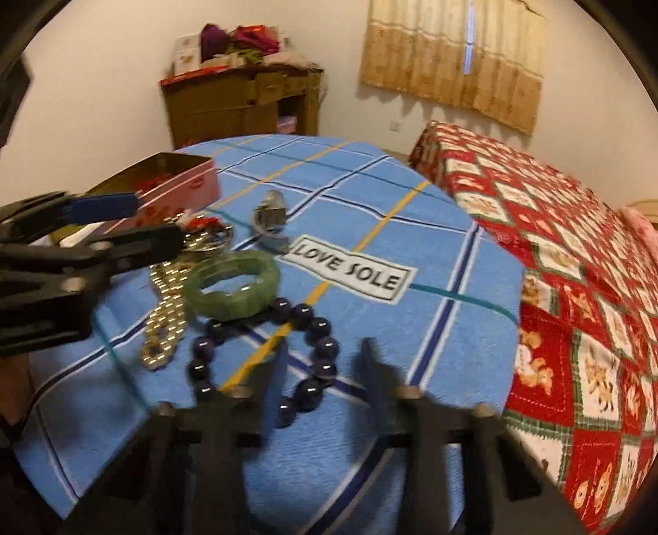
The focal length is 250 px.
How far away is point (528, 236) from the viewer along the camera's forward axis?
23.7cm

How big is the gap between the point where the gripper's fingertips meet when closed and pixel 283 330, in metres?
0.03

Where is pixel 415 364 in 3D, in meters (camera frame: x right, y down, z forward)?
(0.047, 0.042, 0.115)

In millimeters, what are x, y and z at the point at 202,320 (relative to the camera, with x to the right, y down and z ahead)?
(-73, 24, 142)

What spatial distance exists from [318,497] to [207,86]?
4.703ft

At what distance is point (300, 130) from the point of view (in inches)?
66.61

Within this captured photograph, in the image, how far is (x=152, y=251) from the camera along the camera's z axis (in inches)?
3.60

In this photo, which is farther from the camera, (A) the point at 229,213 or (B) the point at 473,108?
(B) the point at 473,108

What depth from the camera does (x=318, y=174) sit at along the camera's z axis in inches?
11.24

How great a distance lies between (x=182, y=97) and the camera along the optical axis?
3.059 ft

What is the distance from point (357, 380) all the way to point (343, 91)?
225.1cm

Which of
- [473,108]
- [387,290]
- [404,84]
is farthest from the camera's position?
[404,84]

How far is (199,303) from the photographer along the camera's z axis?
0.13 m

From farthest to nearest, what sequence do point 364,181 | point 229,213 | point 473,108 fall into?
1. point 473,108
2. point 364,181
3. point 229,213

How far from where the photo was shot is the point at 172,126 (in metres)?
1.08

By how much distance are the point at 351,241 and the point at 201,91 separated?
1.32 meters

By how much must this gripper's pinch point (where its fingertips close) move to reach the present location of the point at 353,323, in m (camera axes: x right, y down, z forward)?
(0.017, -0.012, 0.011)

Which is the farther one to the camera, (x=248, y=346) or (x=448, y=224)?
(x=448, y=224)

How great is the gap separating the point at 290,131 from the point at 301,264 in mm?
1698

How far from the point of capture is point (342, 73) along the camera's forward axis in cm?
154.2

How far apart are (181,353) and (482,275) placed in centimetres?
19.5

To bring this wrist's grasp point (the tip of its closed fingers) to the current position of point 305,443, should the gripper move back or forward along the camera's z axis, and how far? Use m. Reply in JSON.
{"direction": "back", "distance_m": 0.040}

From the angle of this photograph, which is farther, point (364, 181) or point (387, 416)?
point (364, 181)

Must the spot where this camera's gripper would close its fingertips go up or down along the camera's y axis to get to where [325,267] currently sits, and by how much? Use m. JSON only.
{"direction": "up", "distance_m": 0.046}

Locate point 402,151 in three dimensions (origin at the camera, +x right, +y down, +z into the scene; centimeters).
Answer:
(70.5, -112.7, 191.0)

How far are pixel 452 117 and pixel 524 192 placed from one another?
1.77 metres

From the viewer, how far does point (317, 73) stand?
1.47m
